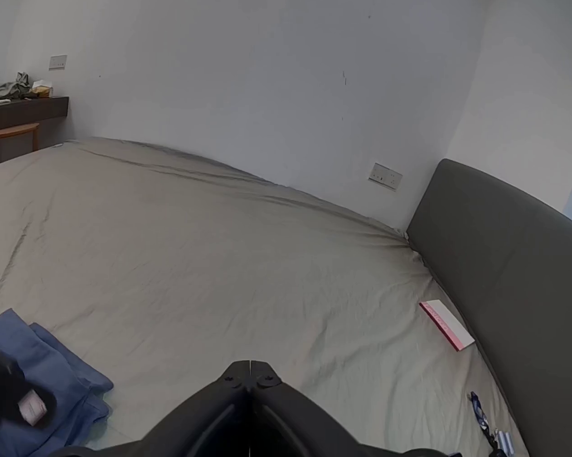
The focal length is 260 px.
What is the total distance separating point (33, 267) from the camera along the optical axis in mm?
338

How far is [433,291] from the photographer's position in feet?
2.908

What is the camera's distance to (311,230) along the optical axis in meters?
0.956

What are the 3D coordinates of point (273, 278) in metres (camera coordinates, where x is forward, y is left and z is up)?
(0.608, 0.028, -0.121)

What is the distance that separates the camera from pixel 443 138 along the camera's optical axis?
1238 mm

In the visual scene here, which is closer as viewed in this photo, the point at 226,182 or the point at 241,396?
the point at 241,396

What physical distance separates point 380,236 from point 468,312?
0.565 meters

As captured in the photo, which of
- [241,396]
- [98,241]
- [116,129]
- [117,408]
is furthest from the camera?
[116,129]

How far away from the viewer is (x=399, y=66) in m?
1.105

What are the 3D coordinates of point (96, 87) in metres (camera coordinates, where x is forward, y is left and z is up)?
(1.131, 1.108, 0.912)

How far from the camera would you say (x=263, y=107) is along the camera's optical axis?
1226mm

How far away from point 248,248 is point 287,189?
2.205 ft

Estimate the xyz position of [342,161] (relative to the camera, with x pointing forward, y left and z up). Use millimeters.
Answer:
(1328, -303, 358)

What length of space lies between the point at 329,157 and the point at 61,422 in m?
1.398

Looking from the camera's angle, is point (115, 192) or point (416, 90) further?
point (416, 90)

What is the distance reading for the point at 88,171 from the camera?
0.790 meters

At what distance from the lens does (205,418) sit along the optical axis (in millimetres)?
60

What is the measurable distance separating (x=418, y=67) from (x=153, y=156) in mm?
1452

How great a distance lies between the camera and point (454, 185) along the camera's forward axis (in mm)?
1072

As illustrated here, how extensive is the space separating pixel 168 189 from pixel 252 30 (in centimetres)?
93.4

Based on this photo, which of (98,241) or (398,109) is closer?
(98,241)

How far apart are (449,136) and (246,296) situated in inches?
55.54

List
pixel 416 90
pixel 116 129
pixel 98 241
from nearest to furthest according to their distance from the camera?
pixel 98 241
pixel 416 90
pixel 116 129
